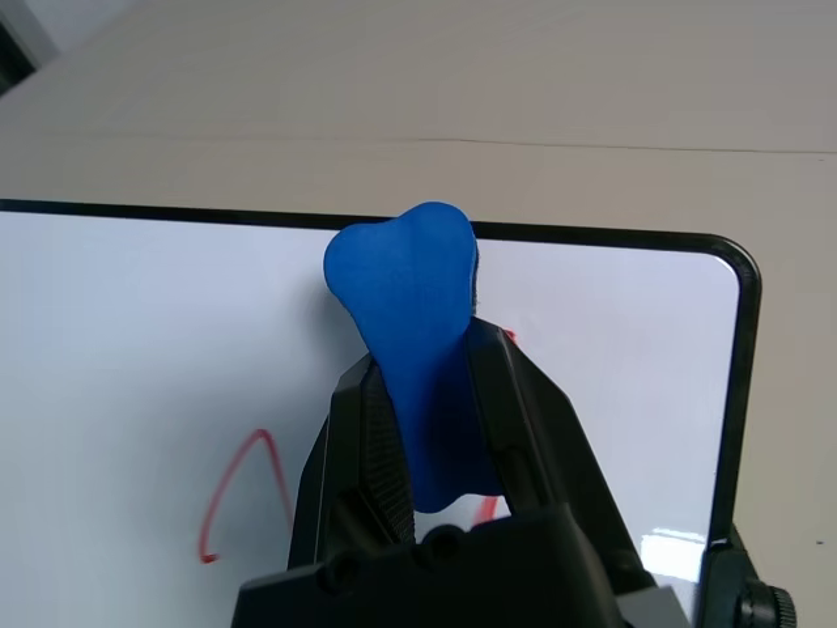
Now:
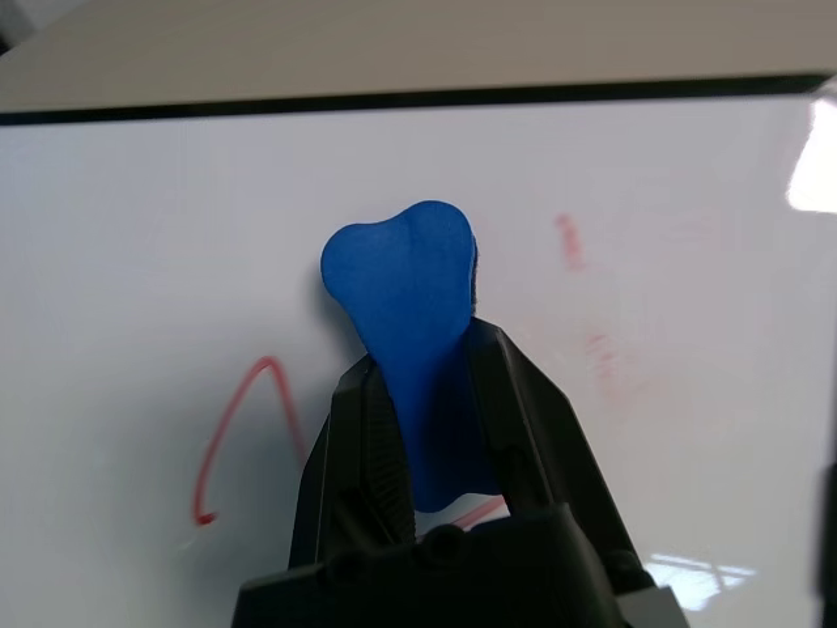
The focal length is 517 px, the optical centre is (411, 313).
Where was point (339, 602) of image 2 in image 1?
on the gripper
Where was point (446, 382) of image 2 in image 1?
moved
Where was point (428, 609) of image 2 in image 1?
on the gripper
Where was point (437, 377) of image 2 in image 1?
moved
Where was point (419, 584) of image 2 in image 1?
on the gripper
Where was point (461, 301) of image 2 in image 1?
moved
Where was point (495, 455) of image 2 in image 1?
on the gripper
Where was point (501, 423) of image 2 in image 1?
on the gripper
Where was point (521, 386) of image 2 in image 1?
on the gripper
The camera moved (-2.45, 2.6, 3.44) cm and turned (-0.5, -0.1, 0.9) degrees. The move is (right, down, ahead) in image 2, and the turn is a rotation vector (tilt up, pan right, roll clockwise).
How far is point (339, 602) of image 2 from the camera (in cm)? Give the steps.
In image 1: it moves with the camera, so can't triangulate
Estimated depth ≈ 6.3 cm
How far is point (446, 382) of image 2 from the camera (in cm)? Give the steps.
In image 1: it moved, so can't triangulate
Estimated depth ≈ 12.6 cm
